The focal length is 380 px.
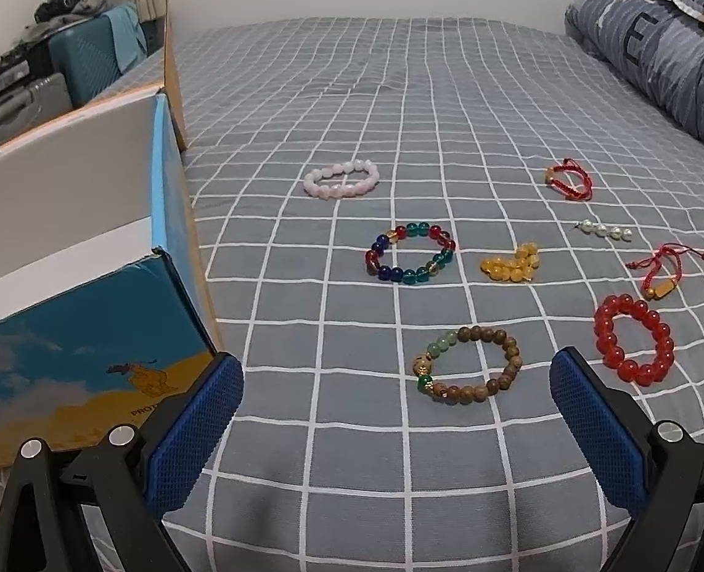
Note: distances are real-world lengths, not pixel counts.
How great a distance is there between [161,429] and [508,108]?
2.195 ft

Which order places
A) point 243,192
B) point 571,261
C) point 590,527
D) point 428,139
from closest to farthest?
point 590,527 → point 571,261 → point 243,192 → point 428,139

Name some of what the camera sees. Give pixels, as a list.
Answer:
- open blue-and-yellow cardboard box [59, 339]

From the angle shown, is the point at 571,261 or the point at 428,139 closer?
the point at 571,261

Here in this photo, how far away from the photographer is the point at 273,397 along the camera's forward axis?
209mm

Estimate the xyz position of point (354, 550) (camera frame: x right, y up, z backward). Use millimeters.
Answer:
(-3, -123, -145)

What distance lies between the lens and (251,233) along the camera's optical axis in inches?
12.39

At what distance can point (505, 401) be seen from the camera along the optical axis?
19.3cm

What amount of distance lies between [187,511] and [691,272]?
42.9 centimetres

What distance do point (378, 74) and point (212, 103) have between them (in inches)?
13.58

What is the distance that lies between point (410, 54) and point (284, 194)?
0.692 m

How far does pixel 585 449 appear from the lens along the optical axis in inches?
3.10

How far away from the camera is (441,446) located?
0.179 metres

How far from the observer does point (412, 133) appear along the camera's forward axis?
46.6 centimetres

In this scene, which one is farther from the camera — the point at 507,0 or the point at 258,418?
the point at 507,0

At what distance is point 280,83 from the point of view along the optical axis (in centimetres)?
69.2

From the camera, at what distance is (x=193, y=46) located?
95.5 cm

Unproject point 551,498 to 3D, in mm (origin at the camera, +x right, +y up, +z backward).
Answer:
(94, -109, -147)
